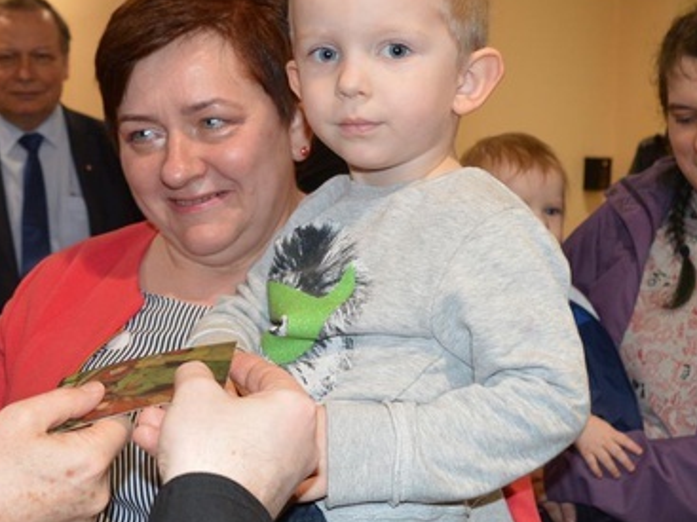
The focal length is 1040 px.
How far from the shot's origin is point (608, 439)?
215 centimetres

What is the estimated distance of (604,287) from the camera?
8.27 feet

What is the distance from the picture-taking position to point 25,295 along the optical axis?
6.57 feet

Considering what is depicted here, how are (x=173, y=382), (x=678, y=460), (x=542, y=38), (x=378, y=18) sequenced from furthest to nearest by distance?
1. (x=542, y=38)
2. (x=678, y=460)
3. (x=378, y=18)
4. (x=173, y=382)

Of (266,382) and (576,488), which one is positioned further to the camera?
(576,488)

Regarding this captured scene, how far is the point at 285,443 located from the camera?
3.69ft

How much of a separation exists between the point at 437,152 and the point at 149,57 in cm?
57

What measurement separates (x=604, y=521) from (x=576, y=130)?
7383 mm

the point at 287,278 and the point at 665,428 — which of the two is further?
the point at 665,428

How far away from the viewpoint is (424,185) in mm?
1524

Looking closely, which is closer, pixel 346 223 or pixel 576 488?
pixel 346 223

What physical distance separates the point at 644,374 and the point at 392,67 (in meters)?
1.21

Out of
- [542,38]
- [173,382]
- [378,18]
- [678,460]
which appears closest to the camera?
[173,382]

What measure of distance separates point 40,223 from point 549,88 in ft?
19.6

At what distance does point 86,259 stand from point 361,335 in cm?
78

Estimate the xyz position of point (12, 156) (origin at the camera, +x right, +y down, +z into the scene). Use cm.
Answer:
(-134, -42, 403)

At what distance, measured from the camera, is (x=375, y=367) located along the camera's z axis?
1.43 meters

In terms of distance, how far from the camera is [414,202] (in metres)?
1.51

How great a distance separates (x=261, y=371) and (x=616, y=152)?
876cm

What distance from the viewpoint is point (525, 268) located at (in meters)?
1.39

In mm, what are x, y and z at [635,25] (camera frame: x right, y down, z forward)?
(2521, -2086, 9392)

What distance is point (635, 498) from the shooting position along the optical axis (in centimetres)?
213

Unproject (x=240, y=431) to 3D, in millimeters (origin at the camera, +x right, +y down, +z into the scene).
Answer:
(-115, 180, 1088)
